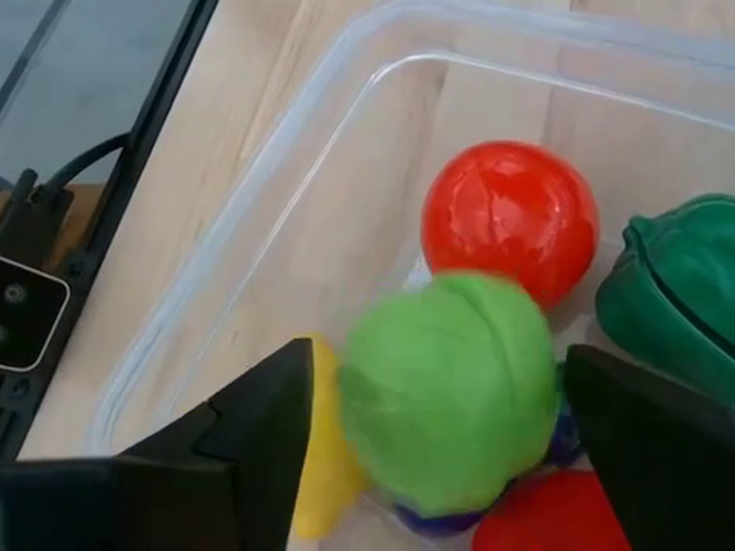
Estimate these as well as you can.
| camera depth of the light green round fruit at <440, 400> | 98 mm |
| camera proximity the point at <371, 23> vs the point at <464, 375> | the point at <464, 375> |
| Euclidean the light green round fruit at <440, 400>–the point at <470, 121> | 141 mm |
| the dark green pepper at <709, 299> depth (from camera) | 113 mm |
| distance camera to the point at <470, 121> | 204 mm |
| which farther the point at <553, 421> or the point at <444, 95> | the point at <444, 95> |
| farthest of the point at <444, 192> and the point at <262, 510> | the point at <444, 192> |
